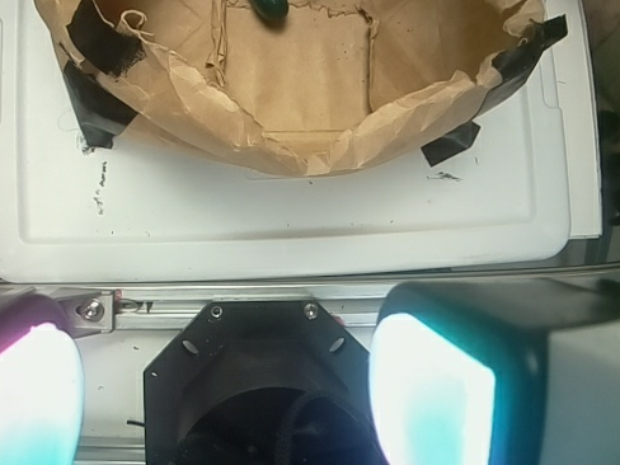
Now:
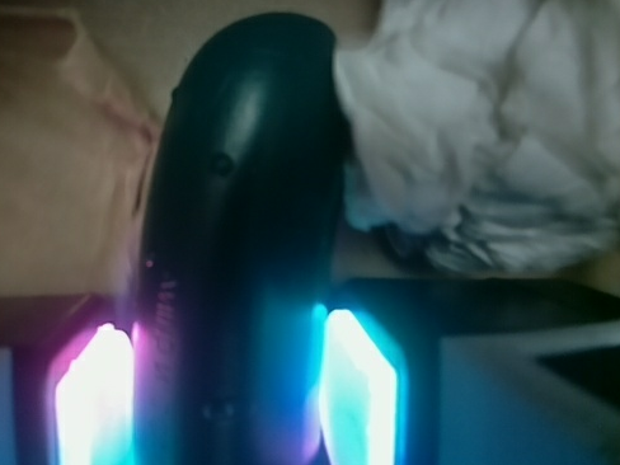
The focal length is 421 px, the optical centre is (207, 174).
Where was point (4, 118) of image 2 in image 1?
out of view
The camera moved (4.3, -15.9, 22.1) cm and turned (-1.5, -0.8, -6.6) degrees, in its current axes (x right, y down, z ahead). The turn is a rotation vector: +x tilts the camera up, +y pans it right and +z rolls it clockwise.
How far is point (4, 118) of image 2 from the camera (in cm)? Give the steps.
Same point in image 1: out of view, so can't triangulate
Depth by eye ≈ 6.5 cm
